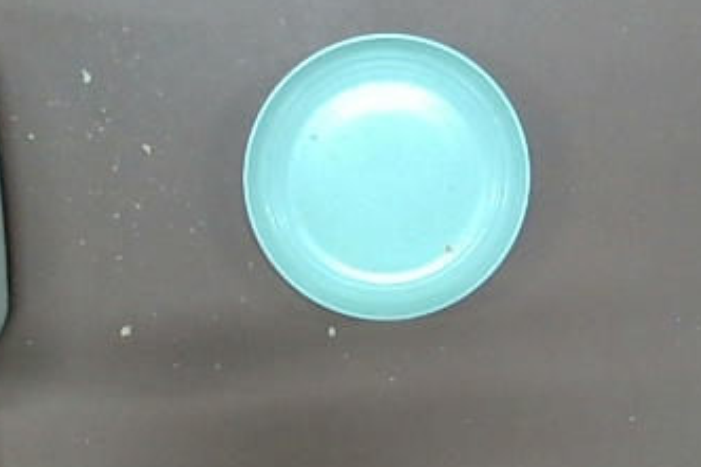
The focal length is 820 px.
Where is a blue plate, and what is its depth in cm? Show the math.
Position in the image: (387, 163)
Opposite edges: (286, 277), (487, 76)
Size in the image = sqrt((487 - 286)^2 + (277 - 76)^2) = 284 px
Actual size ≈ 19.7 cm
Depth = focal length * actual size / size in the image = 820 * 19.7 / 284 = 56.9 cm
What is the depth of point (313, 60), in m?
0.55
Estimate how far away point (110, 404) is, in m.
0.61
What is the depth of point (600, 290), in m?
0.60
